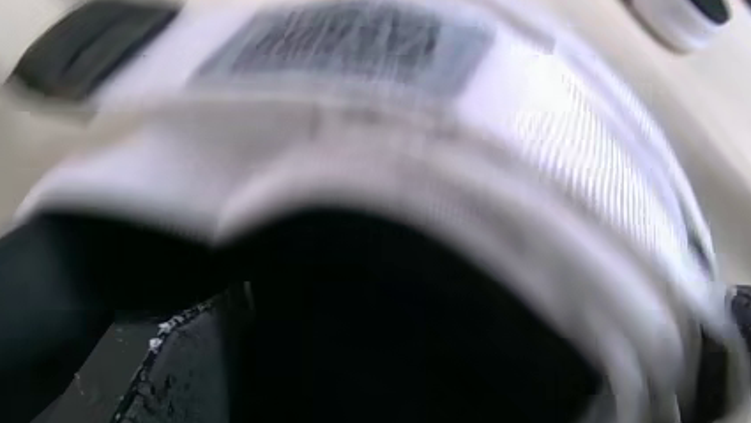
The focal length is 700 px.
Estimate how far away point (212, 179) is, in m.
0.097
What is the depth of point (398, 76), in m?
0.089
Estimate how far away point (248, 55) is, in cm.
9.7
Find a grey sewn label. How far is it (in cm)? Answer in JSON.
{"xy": [384, 41], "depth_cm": 9.3}
